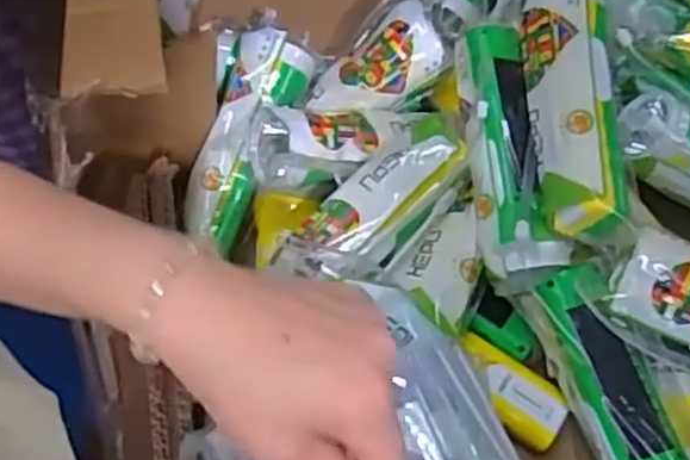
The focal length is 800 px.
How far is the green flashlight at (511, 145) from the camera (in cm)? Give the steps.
Edges: (468, 28), (534, 284)
Real size ≈ 17.2 cm
Apparent size = √((534 - 468)² + (284 - 28)²) = 264 px
Depth = focal length × real size / apparent size = 800 × 17.2 / 264 = 52.1 cm
